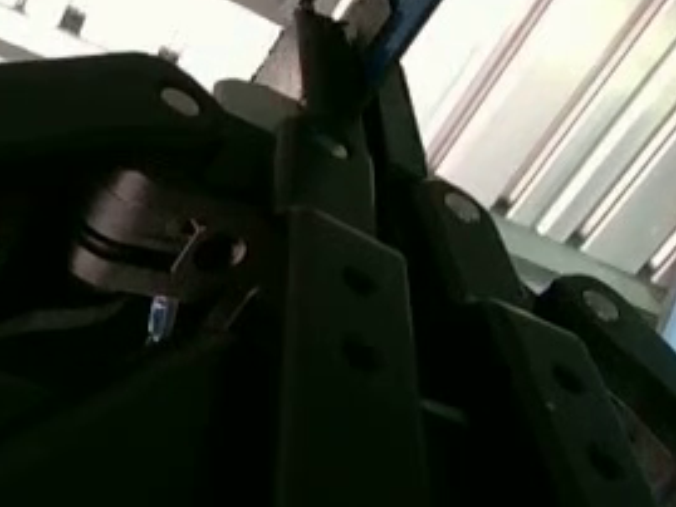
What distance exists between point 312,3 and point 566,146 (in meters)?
0.134

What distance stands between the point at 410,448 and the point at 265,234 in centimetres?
3.3

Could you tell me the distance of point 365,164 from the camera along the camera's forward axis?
0.126 metres

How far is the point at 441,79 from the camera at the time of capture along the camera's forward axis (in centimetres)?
39.9

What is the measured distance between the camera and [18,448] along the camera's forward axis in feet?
0.231

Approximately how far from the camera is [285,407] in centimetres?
7.8

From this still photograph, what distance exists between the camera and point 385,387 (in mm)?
86

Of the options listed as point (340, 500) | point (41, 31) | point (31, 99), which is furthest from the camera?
point (41, 31)

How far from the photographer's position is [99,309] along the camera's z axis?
0.361 ft

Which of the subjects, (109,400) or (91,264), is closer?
(109,400)

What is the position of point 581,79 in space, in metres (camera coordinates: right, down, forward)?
(0.097, -0.070, 0.402)

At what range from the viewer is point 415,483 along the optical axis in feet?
0.257

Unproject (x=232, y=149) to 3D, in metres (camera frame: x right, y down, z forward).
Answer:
(-0.013, -0.012, 0.118)

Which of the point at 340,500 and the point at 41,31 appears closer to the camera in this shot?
the point at 340,500

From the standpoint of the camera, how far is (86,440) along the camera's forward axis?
74mm

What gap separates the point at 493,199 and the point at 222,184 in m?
0.332

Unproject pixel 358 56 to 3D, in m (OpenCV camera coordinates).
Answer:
(0.003, -0.031, 0.153)

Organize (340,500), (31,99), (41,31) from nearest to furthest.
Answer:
(340,500)
(31,99)
(41,31)

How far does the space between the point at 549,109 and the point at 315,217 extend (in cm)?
32.5

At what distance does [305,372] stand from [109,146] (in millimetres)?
35

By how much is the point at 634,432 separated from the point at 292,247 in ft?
0.163

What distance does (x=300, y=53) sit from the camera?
0.147m
